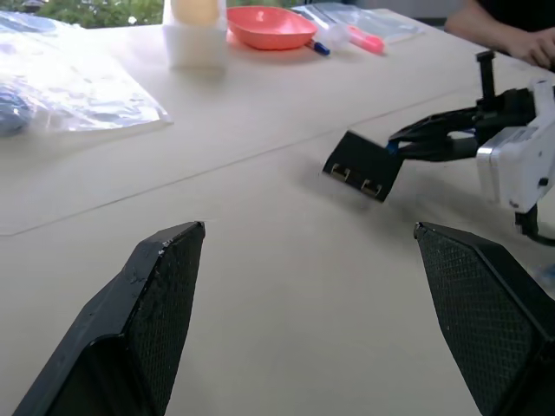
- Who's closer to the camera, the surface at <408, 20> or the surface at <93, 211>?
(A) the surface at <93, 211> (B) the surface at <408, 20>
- A
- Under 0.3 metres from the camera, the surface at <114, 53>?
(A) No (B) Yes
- A
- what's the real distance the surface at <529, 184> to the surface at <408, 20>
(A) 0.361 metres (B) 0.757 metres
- B
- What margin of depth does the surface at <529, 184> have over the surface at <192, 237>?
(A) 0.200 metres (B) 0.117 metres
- B
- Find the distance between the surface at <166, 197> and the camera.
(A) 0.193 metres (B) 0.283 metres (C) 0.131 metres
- B
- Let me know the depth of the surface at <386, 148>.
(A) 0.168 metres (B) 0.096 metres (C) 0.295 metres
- C
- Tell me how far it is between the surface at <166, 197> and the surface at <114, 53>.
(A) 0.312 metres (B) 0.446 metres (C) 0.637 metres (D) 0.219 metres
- A
